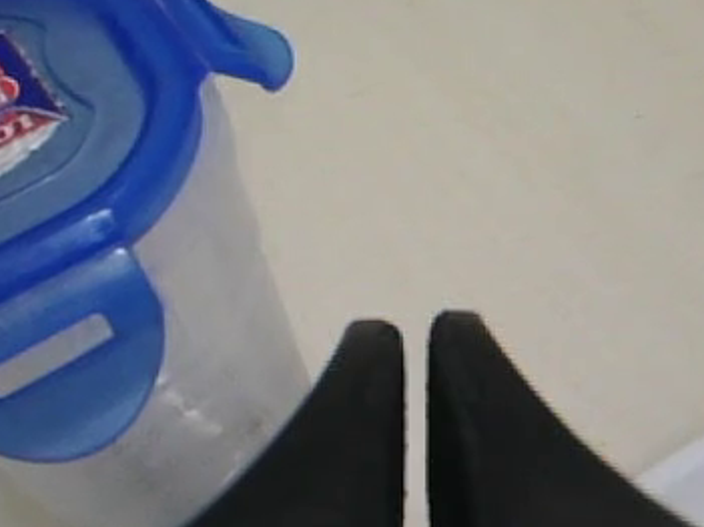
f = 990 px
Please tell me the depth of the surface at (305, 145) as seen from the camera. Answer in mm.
Estimated at 398 mm.
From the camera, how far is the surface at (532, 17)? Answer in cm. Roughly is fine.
The depth is 42 cm.
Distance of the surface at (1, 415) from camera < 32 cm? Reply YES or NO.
YES
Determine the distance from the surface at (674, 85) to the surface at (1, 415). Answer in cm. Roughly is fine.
They're about 31 cm apart.
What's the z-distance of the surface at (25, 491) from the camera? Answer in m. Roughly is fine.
It's 0.33 m away.
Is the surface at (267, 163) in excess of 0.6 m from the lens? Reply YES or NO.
NO
